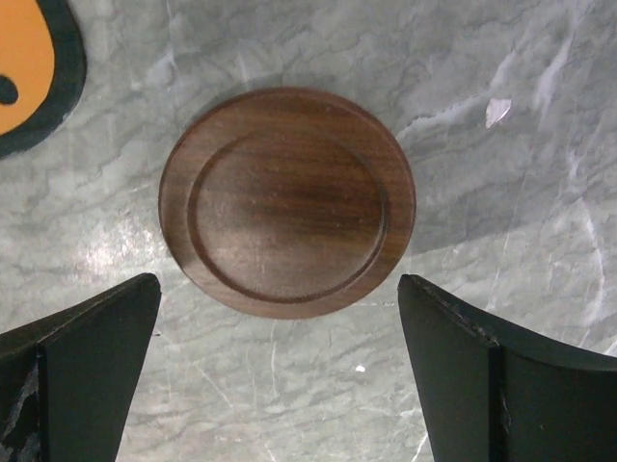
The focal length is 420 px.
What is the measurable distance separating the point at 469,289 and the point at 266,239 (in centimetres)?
8.7

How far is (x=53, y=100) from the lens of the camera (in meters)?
0.128

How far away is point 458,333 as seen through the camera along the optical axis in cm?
9.6

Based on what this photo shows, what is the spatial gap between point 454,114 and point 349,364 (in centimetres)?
11.7

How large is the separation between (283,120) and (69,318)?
0.081 m

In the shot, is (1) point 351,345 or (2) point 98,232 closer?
(2) point 98,232

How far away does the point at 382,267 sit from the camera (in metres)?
0.157

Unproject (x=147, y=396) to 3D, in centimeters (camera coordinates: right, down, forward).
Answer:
(-7.7, 8.0, 19.8)

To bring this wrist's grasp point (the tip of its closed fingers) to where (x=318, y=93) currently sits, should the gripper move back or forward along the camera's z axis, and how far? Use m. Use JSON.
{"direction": "back", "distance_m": 0.019}

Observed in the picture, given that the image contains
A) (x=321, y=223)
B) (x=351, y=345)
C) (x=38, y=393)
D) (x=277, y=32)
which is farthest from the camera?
(x=351, y=345)

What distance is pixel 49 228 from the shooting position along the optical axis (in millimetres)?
152

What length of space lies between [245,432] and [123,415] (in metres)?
0.111

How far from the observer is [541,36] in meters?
0.127

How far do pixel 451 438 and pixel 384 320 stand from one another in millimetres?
79

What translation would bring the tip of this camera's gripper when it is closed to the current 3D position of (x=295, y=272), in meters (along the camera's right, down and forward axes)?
(0.006, -0.002, 0.008)

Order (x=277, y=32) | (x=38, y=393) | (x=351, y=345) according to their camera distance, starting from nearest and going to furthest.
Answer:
1. (x=38, y=393)
2. (x=277, y=32)
3. (x=351, y=345)

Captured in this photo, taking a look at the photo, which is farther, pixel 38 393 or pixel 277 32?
pixel 277 32

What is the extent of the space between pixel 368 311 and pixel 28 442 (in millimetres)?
128

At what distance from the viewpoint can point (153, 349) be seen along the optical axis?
184mm

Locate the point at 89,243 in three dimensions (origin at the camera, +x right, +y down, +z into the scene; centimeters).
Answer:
(-8.4, 0.5, 15.6)

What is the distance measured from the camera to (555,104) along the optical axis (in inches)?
5.42

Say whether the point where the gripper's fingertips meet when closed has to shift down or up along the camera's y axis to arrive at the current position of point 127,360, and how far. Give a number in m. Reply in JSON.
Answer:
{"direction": "down", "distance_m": 0.020}

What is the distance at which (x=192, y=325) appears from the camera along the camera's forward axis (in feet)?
0.583

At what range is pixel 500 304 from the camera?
0.584 ft

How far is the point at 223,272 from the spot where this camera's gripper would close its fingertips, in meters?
0.023

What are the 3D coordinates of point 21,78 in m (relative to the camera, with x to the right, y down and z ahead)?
(-0.088, -0.047, 0.124)

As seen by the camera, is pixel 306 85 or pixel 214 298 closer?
pixel 306 85
